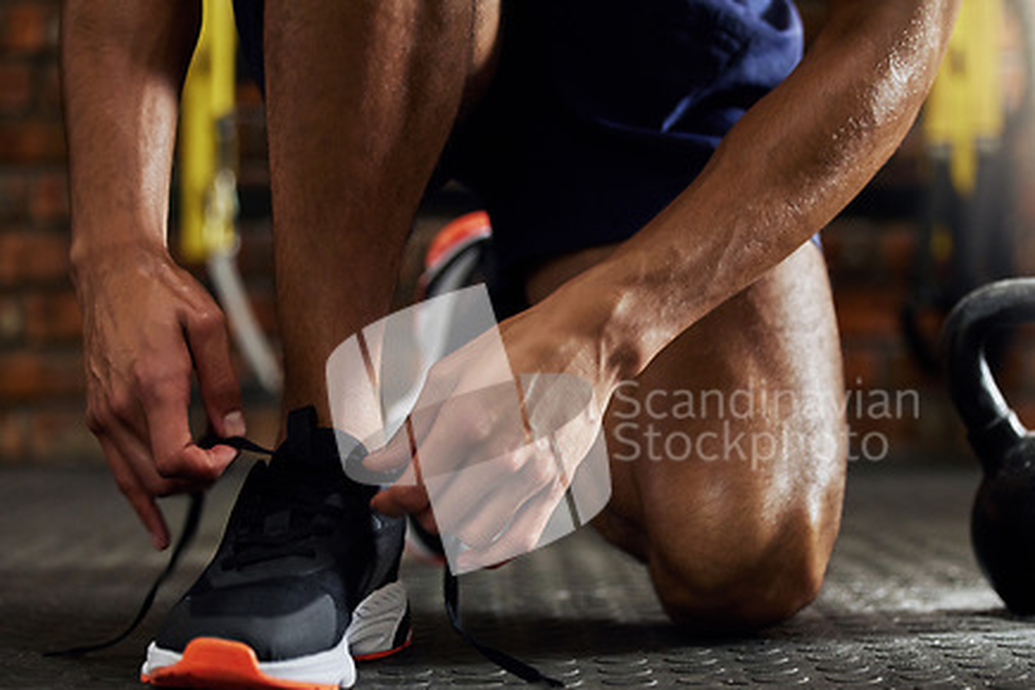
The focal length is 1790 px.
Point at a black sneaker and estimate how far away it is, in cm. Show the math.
Pixel: (291, 581)
Opposite edges: (217, 688), (358, 484)
Size in the image = sqrt((358 - 217)**2 + (688 - 484)**2) = 248 px
Actual size ~ 14.0 cm
Distance from the camera = focal length * actual size / size in the image = 1790 * 14.0 / 248 = 101.0 cm
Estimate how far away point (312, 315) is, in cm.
108.4
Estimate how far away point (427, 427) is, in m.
0.910
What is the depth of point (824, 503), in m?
1.268
